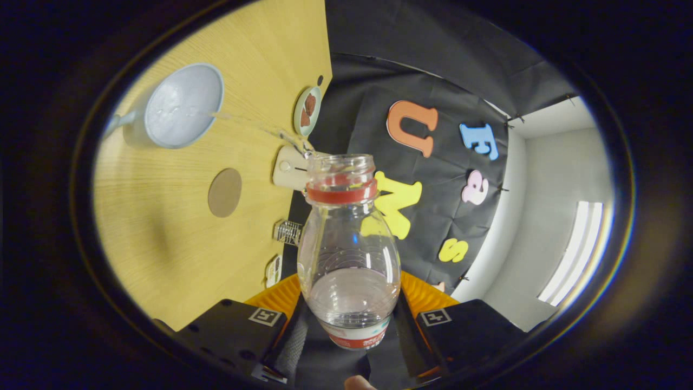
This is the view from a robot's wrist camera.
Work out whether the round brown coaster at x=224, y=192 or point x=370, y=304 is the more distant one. The round brown coaster at x=224, y=192.
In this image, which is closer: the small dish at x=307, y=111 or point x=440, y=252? The small dish at x=307, y=111.
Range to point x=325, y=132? Approximately 768 millimetres.
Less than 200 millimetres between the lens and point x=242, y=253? No.
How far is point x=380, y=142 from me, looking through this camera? Approximately 828 millimetres.
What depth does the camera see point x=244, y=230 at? Approximately 373 millimetres.
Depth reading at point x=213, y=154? Approximately 211 millimetres.
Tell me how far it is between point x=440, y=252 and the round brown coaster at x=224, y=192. Approximately 1169 millimetres.
